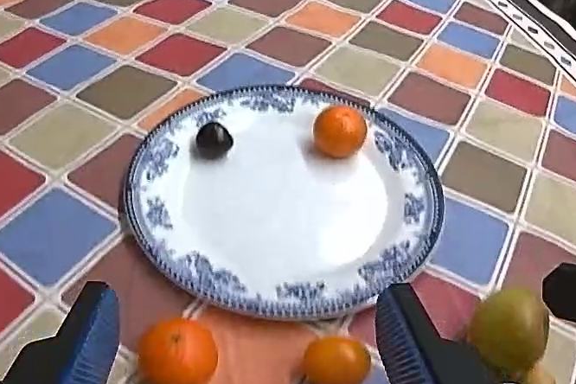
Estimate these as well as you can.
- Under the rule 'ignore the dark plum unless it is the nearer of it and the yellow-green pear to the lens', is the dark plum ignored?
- Yes
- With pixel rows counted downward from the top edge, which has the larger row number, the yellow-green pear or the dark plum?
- The yellow-green pear
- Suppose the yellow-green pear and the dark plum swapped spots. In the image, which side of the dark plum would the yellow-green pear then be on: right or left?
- Left
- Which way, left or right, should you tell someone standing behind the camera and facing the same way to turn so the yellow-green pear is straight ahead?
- Right
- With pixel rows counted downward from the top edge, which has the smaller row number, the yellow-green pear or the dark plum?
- The dark plum
